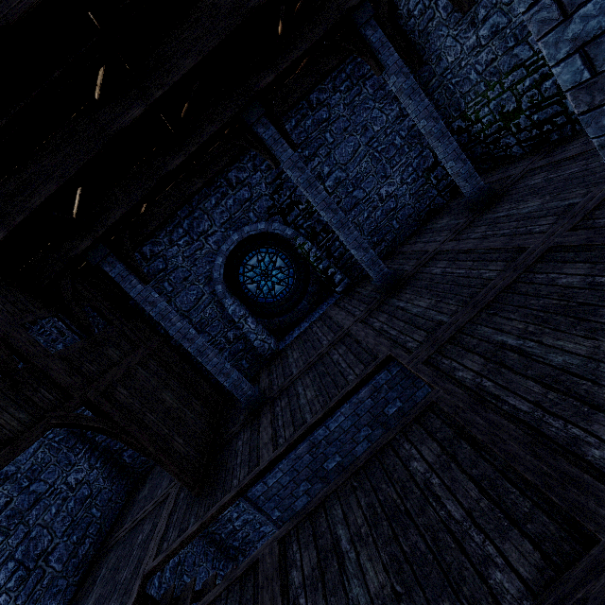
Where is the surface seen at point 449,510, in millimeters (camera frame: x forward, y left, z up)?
(2760, -1341, -1902)

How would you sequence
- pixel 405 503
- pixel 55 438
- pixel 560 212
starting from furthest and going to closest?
pixel 55 438, pixel 560 212, pixel 405 503

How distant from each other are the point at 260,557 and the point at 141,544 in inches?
175

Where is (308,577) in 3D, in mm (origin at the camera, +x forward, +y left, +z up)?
(3225, -65, -2927)

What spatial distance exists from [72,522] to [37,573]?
1289 mm

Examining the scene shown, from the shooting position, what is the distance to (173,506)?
22.6 ft

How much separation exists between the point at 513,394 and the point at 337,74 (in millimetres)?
10304

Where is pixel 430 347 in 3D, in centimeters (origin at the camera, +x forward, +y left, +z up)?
(477, -202, -71)

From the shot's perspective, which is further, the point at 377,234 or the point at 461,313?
the point at 377,234

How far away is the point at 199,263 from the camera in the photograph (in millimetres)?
9734

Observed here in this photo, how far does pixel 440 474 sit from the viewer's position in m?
3.09

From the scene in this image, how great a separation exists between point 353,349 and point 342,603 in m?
4.35

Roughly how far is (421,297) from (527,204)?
288cm

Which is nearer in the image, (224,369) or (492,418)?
(492,418)

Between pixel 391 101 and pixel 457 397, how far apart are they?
986 cm

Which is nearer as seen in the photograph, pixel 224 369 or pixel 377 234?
pixel 224 369

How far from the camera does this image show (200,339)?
7.44m

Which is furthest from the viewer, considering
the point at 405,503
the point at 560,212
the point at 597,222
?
the point at 560,212

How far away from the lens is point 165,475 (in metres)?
8.80

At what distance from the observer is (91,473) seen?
9.30m

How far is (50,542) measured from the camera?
7.28 m

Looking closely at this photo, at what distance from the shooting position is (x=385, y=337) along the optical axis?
6.12m

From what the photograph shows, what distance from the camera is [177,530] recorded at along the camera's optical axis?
19.4 feet
